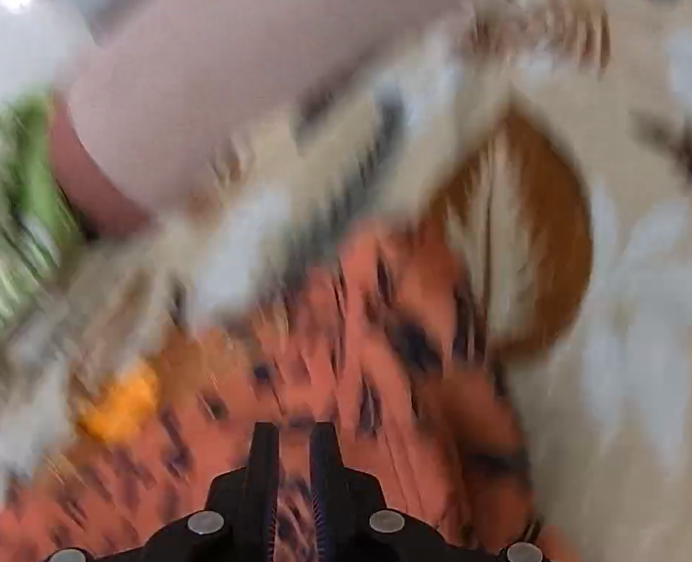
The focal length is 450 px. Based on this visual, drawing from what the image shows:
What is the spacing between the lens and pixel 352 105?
1.175ft

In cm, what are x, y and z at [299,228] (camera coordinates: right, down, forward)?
(-3.2, -3.6, 30.9)

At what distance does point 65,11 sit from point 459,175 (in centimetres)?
68.4

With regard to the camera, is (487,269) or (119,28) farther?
(119,28)

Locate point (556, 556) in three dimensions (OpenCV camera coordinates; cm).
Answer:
(7.7, 9.2, 12.3)

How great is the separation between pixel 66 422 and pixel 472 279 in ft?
1.253

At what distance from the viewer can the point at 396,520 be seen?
7.6 cm

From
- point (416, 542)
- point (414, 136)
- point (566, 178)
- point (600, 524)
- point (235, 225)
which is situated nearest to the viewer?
point (416, 542)

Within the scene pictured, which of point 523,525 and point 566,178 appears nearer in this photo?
point 523,525

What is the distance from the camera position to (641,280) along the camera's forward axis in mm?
163

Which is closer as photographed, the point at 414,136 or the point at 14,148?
the point at 414,136

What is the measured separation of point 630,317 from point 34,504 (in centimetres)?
40.0

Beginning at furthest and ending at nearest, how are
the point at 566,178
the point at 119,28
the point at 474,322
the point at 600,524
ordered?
the point at 119,28 > the point at 566,178 > the point at 474,322 > the point at 600,524

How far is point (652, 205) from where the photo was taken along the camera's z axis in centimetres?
17.4

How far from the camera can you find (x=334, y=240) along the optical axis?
0.926ft

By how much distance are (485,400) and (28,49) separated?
3.656 ft

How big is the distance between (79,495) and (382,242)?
0.838 ft

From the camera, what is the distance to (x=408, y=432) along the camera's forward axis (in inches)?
5.82

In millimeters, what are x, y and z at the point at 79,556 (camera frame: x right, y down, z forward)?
(-45, 48, 58)

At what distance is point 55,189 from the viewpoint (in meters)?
0.497

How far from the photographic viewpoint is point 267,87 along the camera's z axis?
0.426 metres

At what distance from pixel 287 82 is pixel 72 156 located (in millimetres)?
282

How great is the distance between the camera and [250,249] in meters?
0.328
